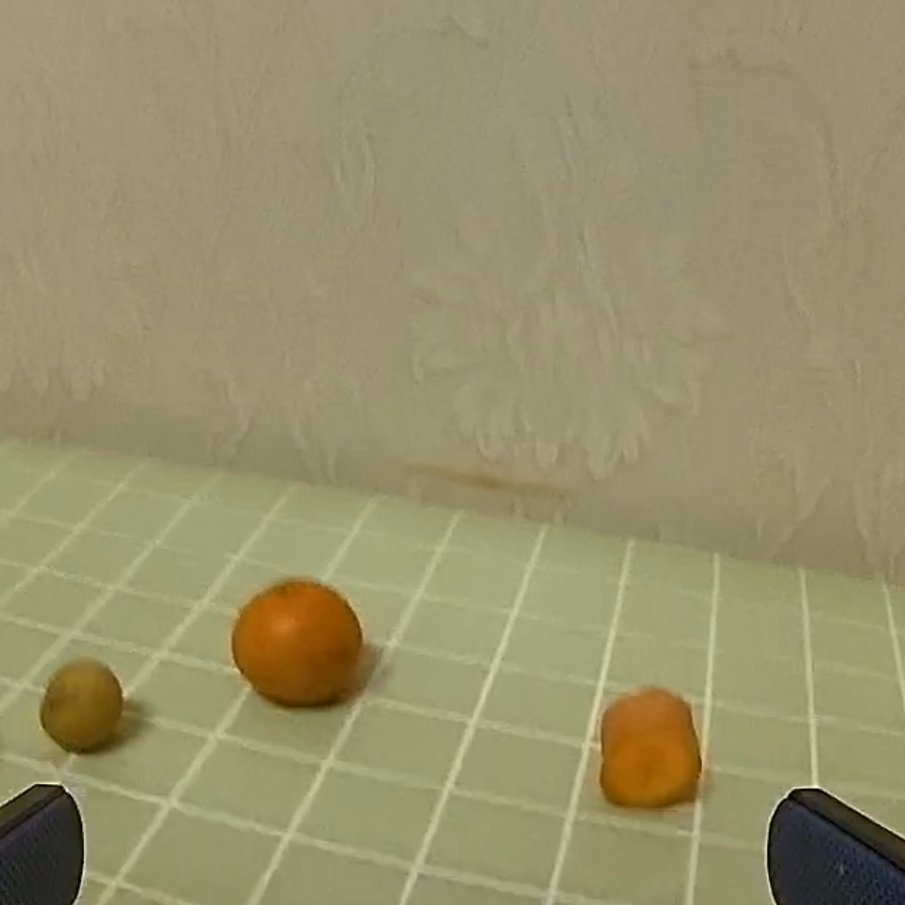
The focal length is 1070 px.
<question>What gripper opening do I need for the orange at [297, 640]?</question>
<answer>4.3 cm or so.</answer>
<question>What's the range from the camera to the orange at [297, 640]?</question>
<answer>I'd say 33.6 cm.</answer>
